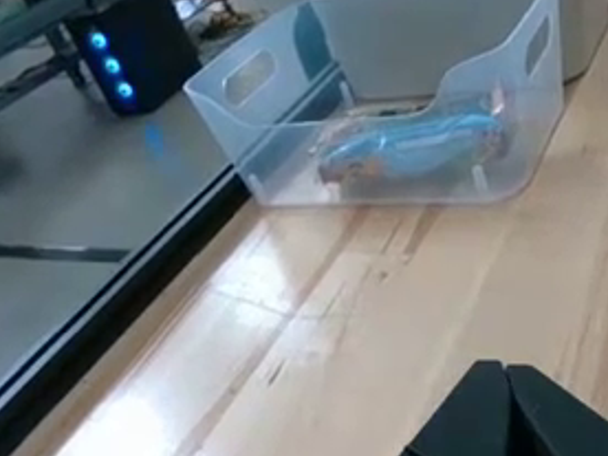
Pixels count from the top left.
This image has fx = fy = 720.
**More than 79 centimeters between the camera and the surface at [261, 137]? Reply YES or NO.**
NO

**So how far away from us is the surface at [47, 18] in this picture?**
approximately 324.6 centimeters

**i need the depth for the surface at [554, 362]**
approximately 25.5 centimeters

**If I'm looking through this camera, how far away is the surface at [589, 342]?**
approximately 25.7 centimeters

